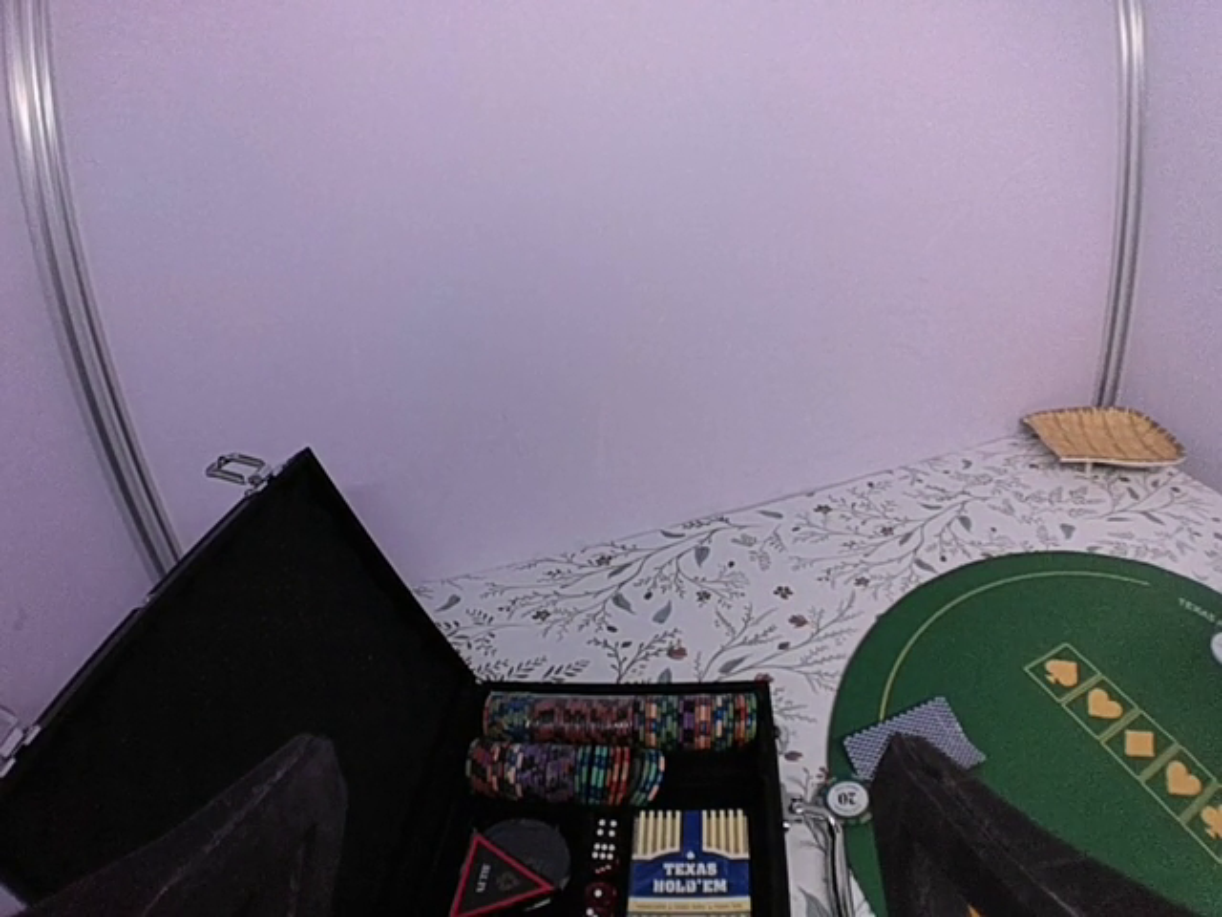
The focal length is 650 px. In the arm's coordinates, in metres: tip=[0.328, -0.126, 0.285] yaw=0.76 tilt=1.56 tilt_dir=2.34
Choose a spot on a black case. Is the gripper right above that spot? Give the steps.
Black case: pixel (287, 631)
Where the gripper would land: below the image
Gap right in the image ≈ -0.182 m
Gap up in the image ≈ 0.174 m
Image right, in the arm's axes = (cos(yaw), sin(yaw)) = (cos(0.76), sin(0.76)) = (0.725, 0.689)
Image up, in the arm's axes = (-sin(yaw), cos(yaw)) = (-0.689, 0.725)
Move = gap right × image right + gap up × image up = -0.182 × (0.725, 0.689) + 0.174 × (-0.689, 0.725) = (-0.252, 0.001) m
Target = tip + move = (0.328, -0.126) + (-0.252, 0.001) = (0.076, -0.125) m
Distance to move = √((-0.252)² + 0.001²) = 0.252 m
Lined up (within 0.02 m)? 0.252 ≥ 0.02, so no
